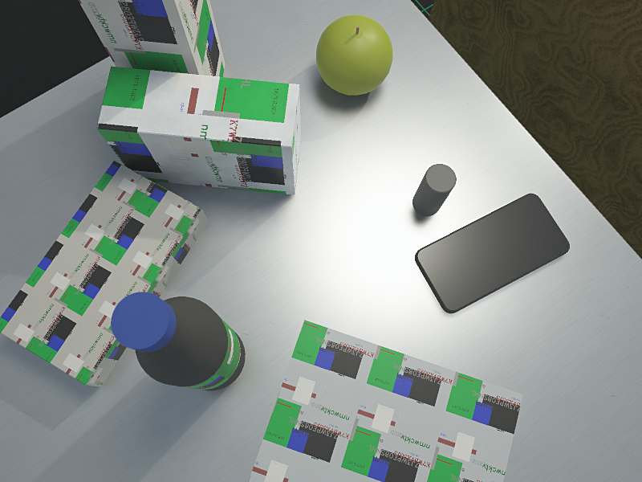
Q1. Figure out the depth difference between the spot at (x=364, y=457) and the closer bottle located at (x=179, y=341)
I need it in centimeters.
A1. 17 centimetres.

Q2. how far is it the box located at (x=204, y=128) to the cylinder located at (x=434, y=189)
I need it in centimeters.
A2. 20 centimetres.

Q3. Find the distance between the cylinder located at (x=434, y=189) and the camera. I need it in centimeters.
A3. 50 centimetres.

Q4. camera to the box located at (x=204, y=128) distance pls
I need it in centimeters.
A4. 46 centimetres.

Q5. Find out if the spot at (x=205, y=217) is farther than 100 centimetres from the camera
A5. No.

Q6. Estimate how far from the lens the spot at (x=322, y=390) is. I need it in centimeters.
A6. 51 centimetres.

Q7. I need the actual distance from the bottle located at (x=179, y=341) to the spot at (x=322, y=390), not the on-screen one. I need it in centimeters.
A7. 22 centimetres.

